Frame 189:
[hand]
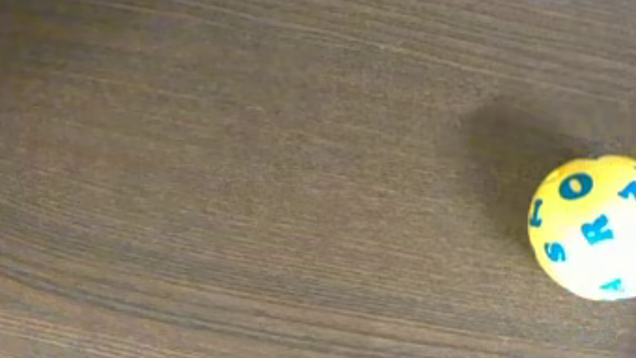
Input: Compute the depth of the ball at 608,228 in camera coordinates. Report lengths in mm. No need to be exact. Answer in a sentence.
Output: It's roughly 247 mm from the lens.
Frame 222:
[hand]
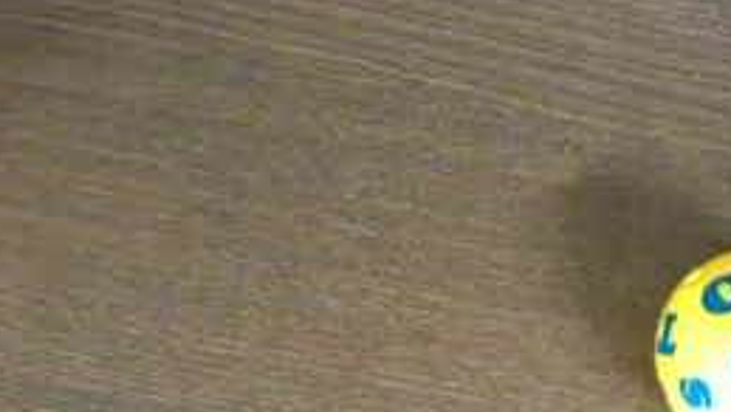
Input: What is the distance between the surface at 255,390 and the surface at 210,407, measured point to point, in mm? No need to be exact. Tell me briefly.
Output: Somewhere around 16 mm.
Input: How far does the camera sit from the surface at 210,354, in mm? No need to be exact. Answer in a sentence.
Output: I'd estimate 311 mm.
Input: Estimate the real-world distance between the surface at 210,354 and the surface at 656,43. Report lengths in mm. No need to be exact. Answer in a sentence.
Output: That's roughly 199 mm.
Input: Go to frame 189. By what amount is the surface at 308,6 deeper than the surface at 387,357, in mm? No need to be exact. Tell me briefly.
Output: 48 mm.
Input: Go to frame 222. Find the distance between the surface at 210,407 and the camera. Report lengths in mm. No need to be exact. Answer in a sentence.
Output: I'd estimate 305 mm.
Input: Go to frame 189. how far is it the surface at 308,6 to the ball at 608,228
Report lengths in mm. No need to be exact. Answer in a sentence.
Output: I'd say 198 mm.
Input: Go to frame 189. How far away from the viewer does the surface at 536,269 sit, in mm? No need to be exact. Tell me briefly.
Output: About 306 mm.
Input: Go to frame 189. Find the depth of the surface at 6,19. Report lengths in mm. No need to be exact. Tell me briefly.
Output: About 349 mm.
